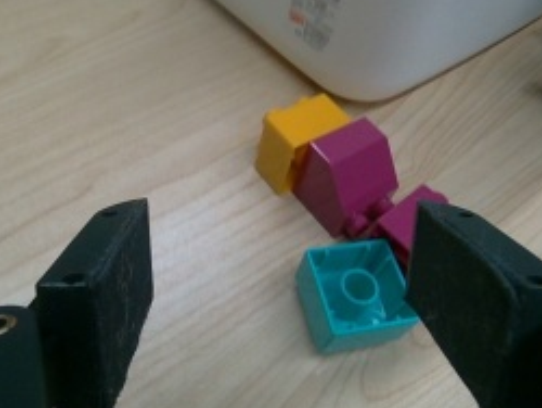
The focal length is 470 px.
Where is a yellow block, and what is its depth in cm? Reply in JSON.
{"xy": [295, 124], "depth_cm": 18.8}
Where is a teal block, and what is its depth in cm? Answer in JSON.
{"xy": [360, 315], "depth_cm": 16.0}
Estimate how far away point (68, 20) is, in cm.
25.8
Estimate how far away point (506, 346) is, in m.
0.070
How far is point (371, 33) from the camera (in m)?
0.201
